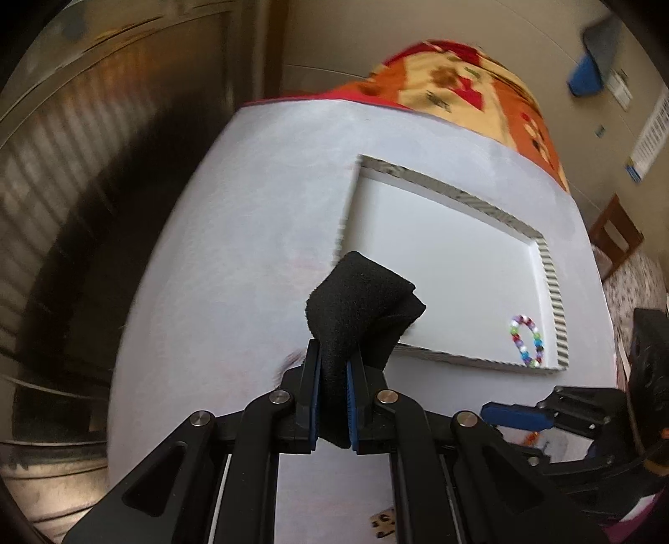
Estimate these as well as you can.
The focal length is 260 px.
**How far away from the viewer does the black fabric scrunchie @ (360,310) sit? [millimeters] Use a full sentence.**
The black fabric scrunchie @ (360,310) is at a depth of 117 mm.

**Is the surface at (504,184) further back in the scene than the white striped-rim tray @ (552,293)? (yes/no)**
yes

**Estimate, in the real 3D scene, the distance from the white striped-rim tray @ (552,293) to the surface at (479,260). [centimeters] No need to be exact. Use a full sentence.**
Measured in 3D, the distance from the white striped-rim tray @ (552,293) to the surface at (479,260) is 14 cm.

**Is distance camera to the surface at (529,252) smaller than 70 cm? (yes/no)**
yes

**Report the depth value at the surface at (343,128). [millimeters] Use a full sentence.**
From where the picture was taken, the surface at (343,128) is about 326 mm away.

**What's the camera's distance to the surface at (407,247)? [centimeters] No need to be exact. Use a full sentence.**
Relative to the camera, the surface at (407,247) sits at a depth of 28 cm.

